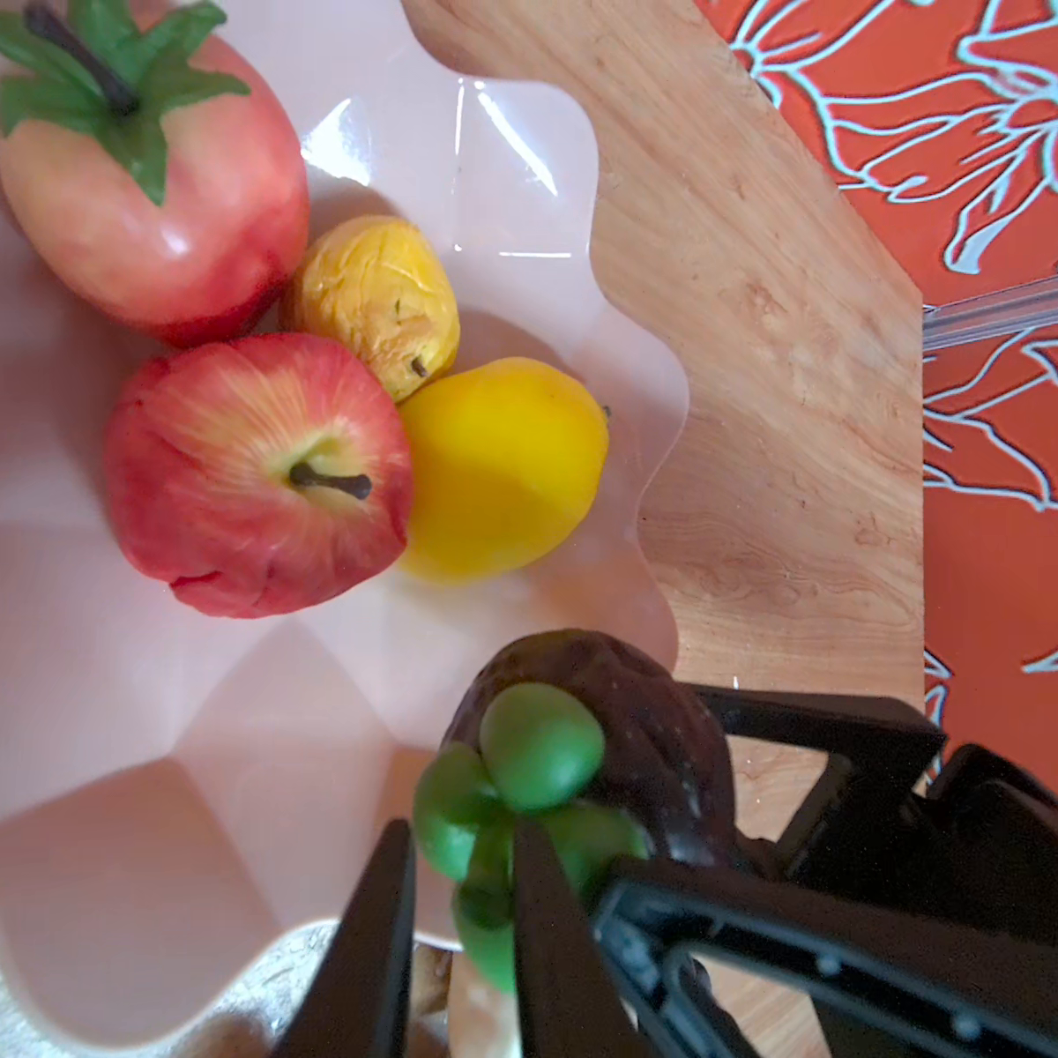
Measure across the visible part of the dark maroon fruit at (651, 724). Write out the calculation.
Real span ≈ 2.8 cm
Endpoints: (608, 805), (676, 680)
Span in the image = √((676 - 608)² + (805 - 680)²) = 142 px
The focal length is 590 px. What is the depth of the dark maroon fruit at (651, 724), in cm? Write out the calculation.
Distance = focal length · real span / span in the image = 590 · 2.8 / 142 = 11.6 cm
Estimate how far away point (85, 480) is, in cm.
14.8
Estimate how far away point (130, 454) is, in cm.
12.4
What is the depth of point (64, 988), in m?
0.105
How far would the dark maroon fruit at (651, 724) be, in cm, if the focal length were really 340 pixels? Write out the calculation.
Distance = focal length · real span / span in the image = 340 · 2.8 / 142 = 6.7 cm
